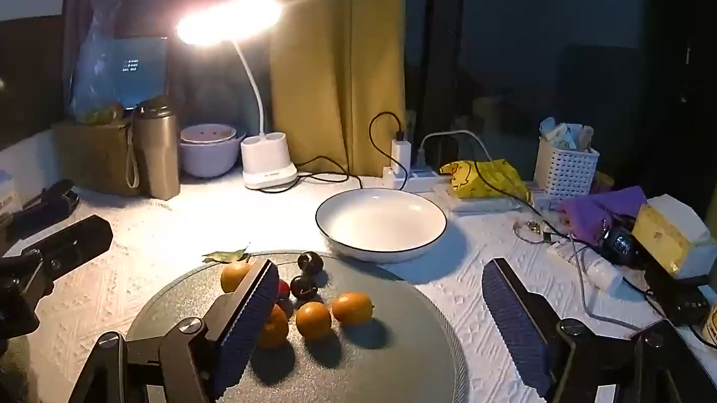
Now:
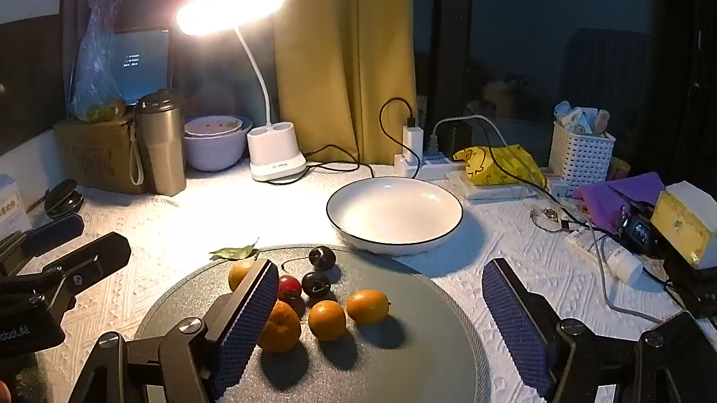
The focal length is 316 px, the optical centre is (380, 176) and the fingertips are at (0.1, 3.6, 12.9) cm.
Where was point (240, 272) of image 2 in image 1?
[233, 274]
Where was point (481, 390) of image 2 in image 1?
[459, 390]
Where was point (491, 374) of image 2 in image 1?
[469, 374]
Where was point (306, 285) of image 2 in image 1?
[295, 288]
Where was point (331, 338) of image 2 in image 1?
[317, 337]
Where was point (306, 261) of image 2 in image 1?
[295, 265]
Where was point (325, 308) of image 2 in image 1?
[311, 309]
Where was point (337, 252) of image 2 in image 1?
[324, 258]
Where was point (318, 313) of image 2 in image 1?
[305, 314]
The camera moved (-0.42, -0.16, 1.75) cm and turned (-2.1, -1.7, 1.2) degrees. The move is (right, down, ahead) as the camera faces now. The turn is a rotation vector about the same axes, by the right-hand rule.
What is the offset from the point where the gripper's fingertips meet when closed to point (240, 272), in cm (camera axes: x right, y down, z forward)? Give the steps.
Same point in image 1: (233, 274)
Lens distortion: too large to triangulate
Depth by eye: about 26.3 cm
Right of the camera: about -12.9 cm
Down from the camera: about 8.9 cm
From the fingertips = (right, down, depth) - fingertips = (-12.9, 8.9, 26.3) - (0.1, 3.6, 12.9) = (-13.0, 5.3, 13.4) cm
Between the fingers? no
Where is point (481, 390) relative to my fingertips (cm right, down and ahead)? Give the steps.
Same point in image 1: (459, 390)
Lens distortion: too large to triangulate
Depth by eye: about 19.4 cm
Right of the camera: about 7.8 cm
Down from the camera: about 16.6 cm
From the fingertips = (right, down, depth) - fingertips = (7.8, 16.6, 19.4) - (0.1, 3.6, 12.9) = (7.7, 13.0, 6.5) cm
Between the fingers? no
